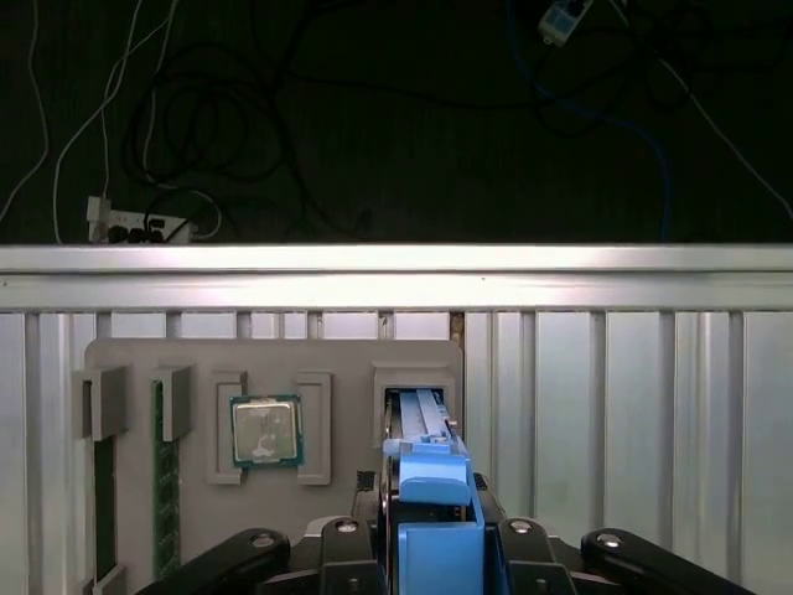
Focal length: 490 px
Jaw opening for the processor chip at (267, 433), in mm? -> 35 mm
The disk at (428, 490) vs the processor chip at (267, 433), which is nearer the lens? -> The disk
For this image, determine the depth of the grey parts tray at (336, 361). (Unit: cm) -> 26.5 cm
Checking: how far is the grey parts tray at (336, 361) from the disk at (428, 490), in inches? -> 5.9 in
